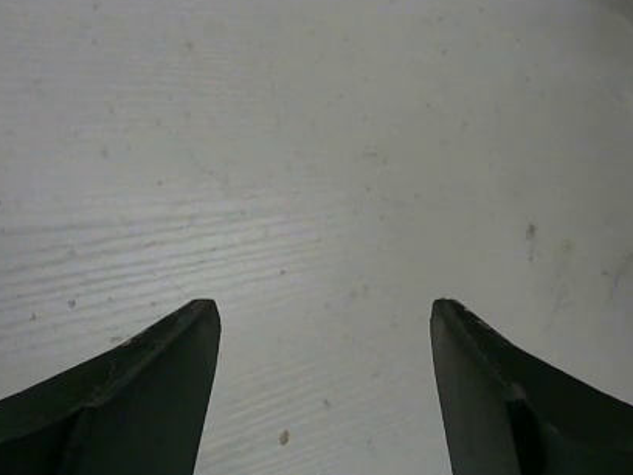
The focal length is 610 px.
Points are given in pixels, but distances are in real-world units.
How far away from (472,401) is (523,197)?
28.4cm

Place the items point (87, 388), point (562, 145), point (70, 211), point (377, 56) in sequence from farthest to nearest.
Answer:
point (562, 145)
point (377, 56)
point (70, 211)
point (87, 388)

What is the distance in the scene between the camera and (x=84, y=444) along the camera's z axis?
0.077 m

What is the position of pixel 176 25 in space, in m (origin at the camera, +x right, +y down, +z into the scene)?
(-0.063, -0.096, 0.277)

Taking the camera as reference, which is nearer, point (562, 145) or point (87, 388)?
point (87, 388)

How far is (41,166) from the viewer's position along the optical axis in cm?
23.1

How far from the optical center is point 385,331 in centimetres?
28.8

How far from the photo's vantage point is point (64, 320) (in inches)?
8.70

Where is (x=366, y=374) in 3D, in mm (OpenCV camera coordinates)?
(23, 63, 277)

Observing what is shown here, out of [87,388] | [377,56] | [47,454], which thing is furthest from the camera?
[377,56]

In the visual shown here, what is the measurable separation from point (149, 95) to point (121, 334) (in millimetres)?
102

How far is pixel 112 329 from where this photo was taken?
0.748 ft

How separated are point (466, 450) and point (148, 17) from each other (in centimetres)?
23.5

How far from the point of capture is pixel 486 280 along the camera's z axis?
0.331m

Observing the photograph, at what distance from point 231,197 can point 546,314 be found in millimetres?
199

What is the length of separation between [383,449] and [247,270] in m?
0.102

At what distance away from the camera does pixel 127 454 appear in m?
0.092

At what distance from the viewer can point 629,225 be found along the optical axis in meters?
0.414

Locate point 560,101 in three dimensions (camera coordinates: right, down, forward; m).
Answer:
(0.169, -0.094, 0.412)

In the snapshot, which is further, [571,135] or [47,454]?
[571,135]

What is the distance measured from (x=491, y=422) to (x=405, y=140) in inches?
9.95

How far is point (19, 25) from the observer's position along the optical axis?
0.242 m
